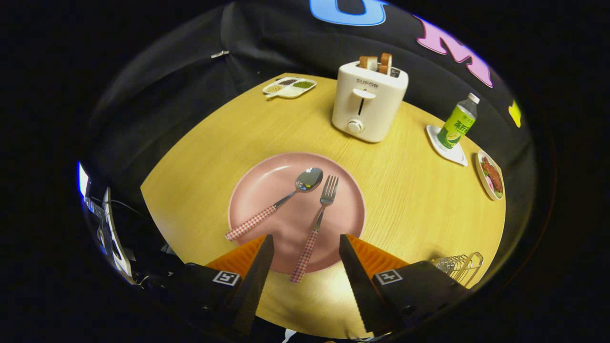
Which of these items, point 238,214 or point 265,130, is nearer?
point 238,214

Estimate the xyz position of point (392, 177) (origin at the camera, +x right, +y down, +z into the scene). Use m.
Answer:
(0.161, -0.001, 0.271)

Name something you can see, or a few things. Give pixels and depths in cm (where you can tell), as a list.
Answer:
- fork (315, 227): 21.1 cm
- toaster (368, 102): 23.1 cm
- wire cutlery holder (458, 267)
- pink plate (267, 183): 26.0 cm
- small food plate (491, 175)
- divided dish (289, 87): 46.3 cm

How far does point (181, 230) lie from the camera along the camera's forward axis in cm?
21.0

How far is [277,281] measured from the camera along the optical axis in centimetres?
17.8

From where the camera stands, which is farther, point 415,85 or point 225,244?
point 415,85

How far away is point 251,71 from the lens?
0.681 metres

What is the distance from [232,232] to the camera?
0.190 meters

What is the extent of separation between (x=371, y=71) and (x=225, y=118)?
1.375ft

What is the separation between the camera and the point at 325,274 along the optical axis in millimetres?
184

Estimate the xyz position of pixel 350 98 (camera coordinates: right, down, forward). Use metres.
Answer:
(0.076, -0.168, 0.246)

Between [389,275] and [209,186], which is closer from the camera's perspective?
[389,275]

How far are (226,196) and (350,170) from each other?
233mm

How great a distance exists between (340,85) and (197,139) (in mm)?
397

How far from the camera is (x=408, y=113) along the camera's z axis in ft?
1.312

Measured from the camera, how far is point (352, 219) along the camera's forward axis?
0.221 meters

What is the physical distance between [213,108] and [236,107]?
0.470 metres

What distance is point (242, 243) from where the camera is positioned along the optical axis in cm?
19.4
